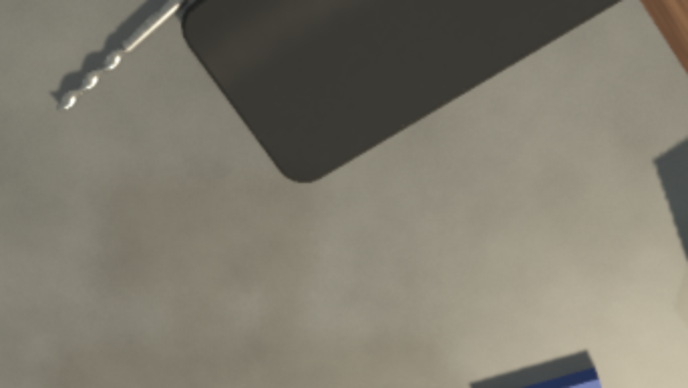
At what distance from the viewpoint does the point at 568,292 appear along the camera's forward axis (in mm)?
348

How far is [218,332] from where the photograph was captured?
36.5 cm

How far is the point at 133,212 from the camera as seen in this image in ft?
1.134

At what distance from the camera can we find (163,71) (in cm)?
32.3

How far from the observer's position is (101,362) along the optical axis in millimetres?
374

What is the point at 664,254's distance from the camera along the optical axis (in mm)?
339

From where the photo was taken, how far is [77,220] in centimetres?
34.9
